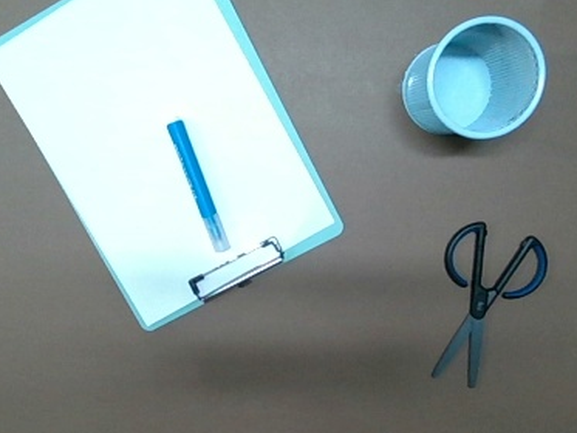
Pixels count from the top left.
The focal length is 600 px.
Q: How far into the scene is the spot at (101, 96), counting from the camera? (in centimeters) Answer in JSON.
A: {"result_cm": 56.2}
Q: Along the viewing direction, how far away is the spot at (150, 207)? (in centimeters) Answer in JSON.
A: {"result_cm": 57.2}
Q: How far apart are the spot at (237, 348) and the spot at (390, 300) in real space, point to point? (in centimeters) Answer in JSON.
A: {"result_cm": 15.9}
Q: Taking depth into account, what's the distance between the spot at (98, 158) and the spot at (101, 96)? (in centimeters) Answer in JSON.
A: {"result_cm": 5.7}
Q: Estimate the camera's range to the spot at (367, 207). (in centimeters) Answer in JSON.
A: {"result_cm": 58.0}
Q: I'd like to know the distance between the spot at (150, 207) and the spot at (367, 207). (in centimeters) Answer in JSON.
A: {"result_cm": 20.7}
Q: Depth estimate for the spot at (237, 348), please. (in centimeters) Answer in JSON.
A: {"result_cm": 58.9}
Q: How far away does the spot at (98, 158) sit from the point where this was shot? (in centimeters) Answer in JSON.
A: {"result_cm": 56.7}
